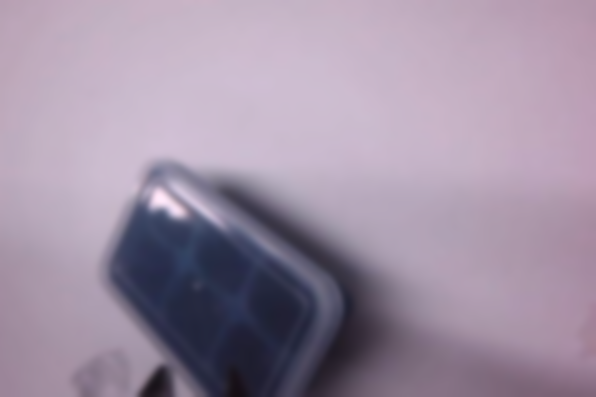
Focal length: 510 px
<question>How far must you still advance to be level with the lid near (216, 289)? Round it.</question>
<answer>roughly 9 centimeters</answer>
